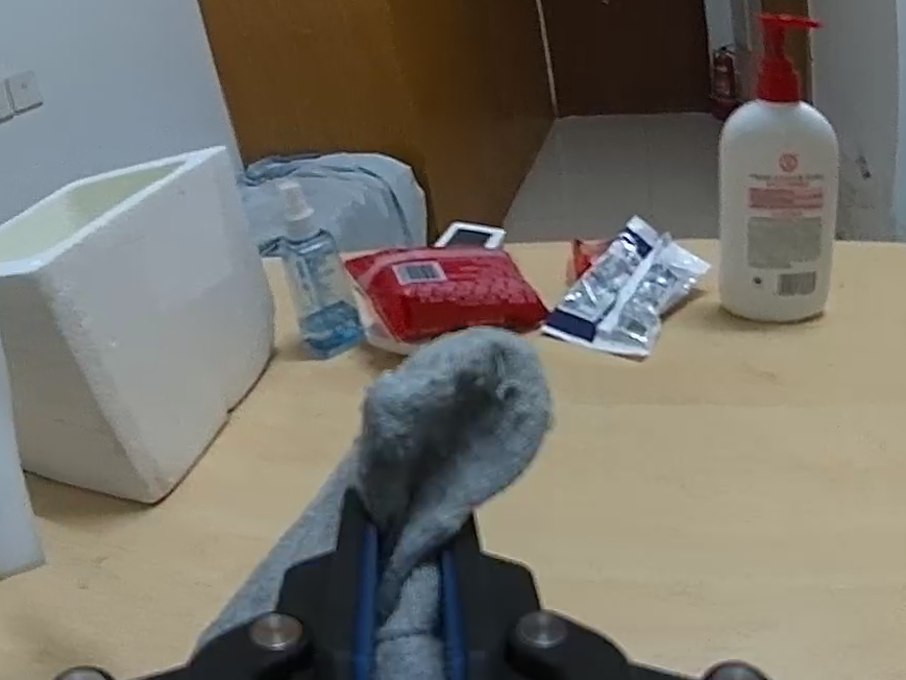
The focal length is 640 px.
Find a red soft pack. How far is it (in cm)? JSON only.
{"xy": [423, 294], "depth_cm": 40.3}
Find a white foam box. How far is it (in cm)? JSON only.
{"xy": [133, 308], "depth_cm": 33.3}
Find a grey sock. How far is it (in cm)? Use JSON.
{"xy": [453, 426], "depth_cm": 10.6}
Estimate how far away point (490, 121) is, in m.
2.387
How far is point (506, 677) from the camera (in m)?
0.070
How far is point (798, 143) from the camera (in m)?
0.311
